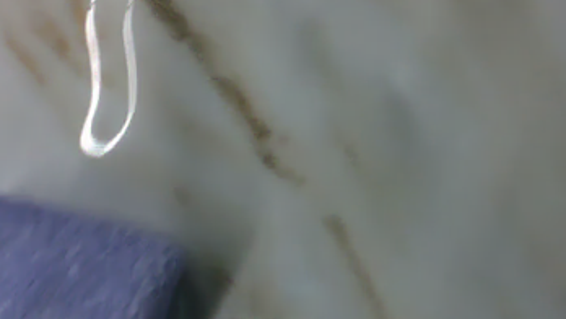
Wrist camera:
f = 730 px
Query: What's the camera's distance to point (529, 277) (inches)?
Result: approx. 12.9 inches
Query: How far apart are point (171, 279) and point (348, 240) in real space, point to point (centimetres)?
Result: approx. 8.1 centimetres
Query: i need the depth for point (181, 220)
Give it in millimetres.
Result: approx. 336 millimetres
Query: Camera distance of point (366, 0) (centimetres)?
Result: approx. 33.2 centimetres
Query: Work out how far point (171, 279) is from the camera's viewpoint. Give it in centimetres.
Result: approx. 30.5 centimetres
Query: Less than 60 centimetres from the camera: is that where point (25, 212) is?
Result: yes
